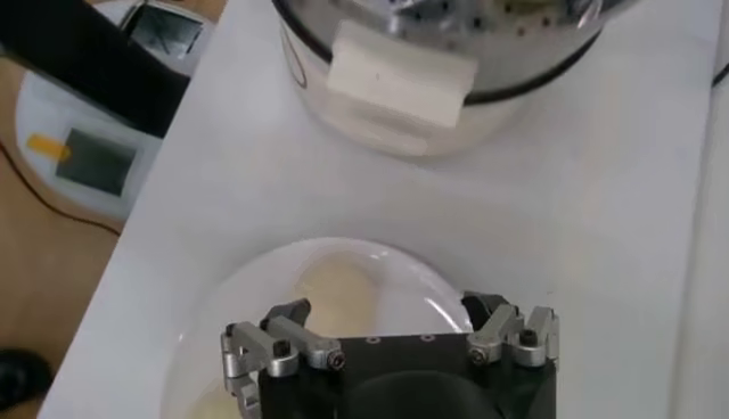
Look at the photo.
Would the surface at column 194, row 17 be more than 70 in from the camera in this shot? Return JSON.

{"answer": false}

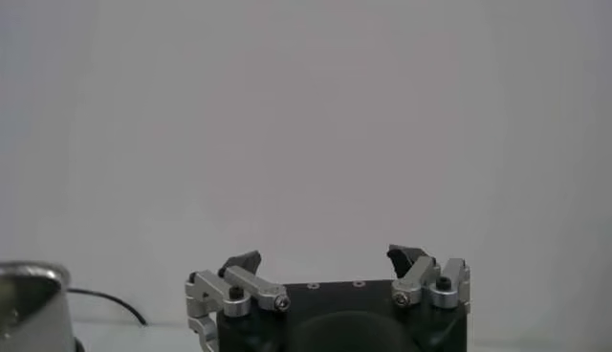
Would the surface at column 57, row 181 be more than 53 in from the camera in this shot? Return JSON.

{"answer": false}

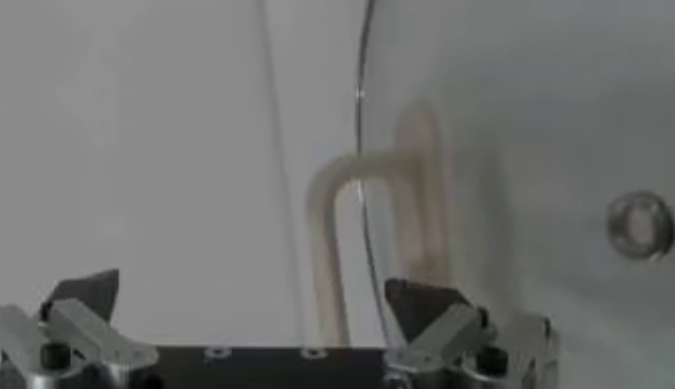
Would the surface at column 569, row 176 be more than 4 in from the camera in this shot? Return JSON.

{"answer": true}

